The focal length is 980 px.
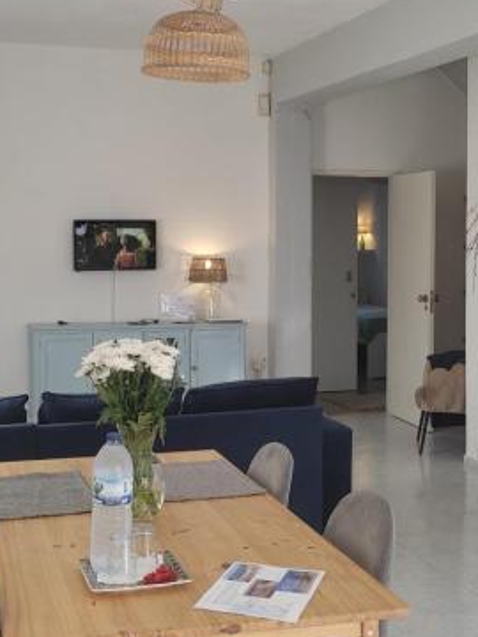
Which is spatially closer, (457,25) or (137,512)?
(137,512)

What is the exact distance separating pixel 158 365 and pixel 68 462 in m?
1.06

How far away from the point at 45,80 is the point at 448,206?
3.63 meters

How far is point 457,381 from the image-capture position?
7.42m

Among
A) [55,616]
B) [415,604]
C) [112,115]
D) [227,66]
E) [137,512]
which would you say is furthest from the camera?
[112,115]

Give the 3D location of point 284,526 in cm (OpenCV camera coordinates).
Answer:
(13, 60, 288)

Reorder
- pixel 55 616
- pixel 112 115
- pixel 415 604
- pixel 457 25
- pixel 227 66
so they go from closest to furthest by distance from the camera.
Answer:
pixel 55 616 < pixel 227 66 < pixel 415 604 < pixel 457 25 < pixel 112 115

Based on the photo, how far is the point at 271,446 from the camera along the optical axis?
3.51 metres

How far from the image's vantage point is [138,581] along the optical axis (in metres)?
2.36

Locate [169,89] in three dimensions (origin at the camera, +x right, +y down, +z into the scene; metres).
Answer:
(-0.57, -1.88, 7.96)

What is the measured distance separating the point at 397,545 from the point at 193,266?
3.39 meters

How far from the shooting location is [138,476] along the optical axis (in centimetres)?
277

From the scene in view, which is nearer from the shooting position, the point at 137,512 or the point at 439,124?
the point at 137,512

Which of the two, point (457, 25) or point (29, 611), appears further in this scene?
point (457, 25)

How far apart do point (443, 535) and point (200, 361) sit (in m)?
2.96

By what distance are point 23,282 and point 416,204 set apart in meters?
3.34

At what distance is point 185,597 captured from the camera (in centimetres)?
231

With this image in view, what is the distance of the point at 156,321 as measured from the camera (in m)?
7.94

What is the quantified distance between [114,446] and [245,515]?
0.63 metres

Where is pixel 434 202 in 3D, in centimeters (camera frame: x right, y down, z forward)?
(163, -97, 820)

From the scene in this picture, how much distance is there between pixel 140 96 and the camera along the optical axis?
7883mm

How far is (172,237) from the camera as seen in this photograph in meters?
8.09

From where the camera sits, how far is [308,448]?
4.83 metres
